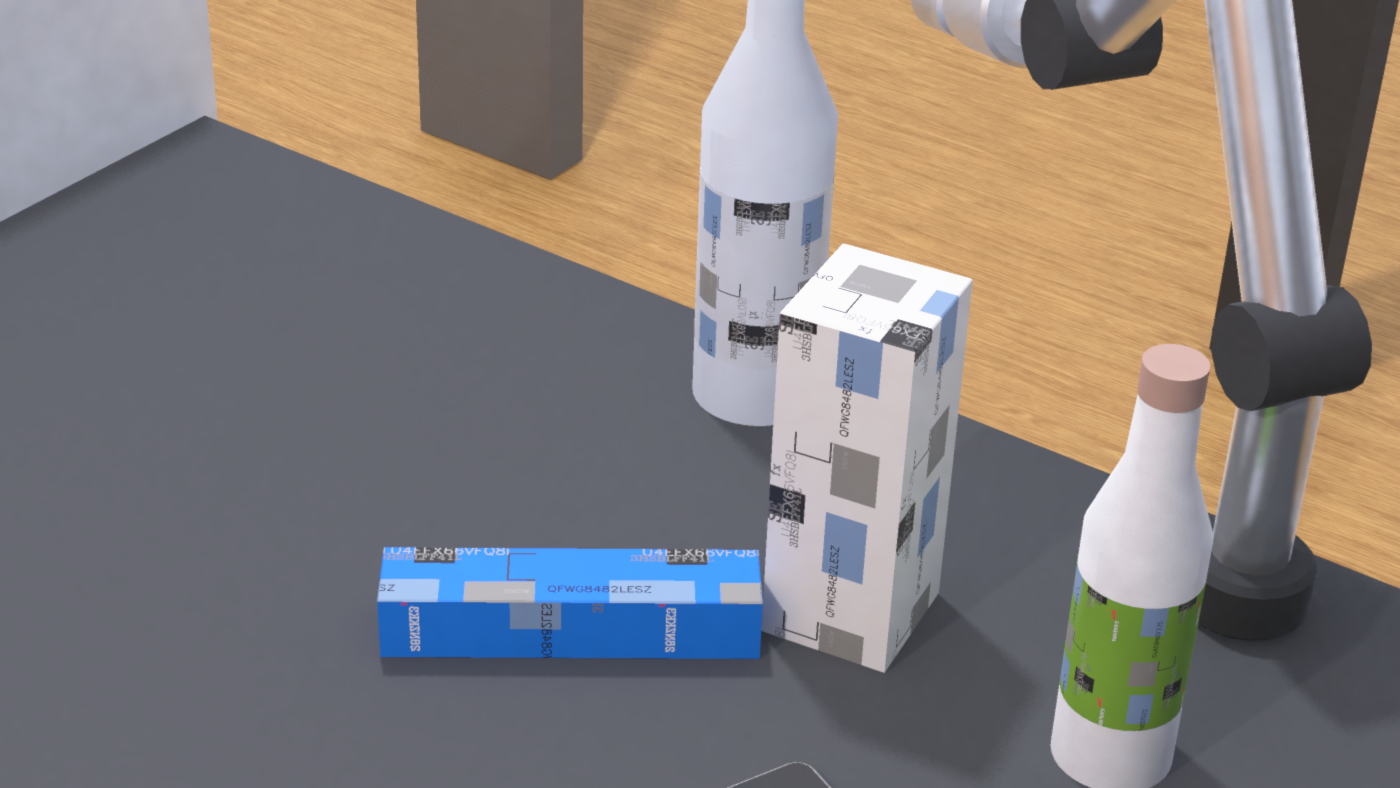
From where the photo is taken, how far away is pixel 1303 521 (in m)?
2.50

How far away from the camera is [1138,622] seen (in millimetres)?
1137

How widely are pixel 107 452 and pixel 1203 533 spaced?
0.63 metres

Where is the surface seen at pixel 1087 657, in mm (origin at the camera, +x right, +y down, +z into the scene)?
(183, 124, 1163)

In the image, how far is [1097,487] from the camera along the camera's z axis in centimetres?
140.5

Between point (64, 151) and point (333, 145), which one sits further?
point (333, 145)

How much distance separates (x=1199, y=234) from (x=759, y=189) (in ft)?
5.65

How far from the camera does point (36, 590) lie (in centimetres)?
129.9

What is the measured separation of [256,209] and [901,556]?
1.974 feet

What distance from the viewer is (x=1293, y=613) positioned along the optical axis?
1288 millimetres

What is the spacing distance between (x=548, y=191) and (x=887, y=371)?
1.89m

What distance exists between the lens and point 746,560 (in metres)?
1.28

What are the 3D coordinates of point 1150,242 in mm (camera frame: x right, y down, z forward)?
(542, -182, 2960)

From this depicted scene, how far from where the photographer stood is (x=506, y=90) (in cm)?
300.9

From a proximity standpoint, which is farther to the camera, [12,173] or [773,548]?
[12,173]

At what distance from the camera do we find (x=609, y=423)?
4.734 ft

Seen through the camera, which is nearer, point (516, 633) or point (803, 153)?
point (516, 633)
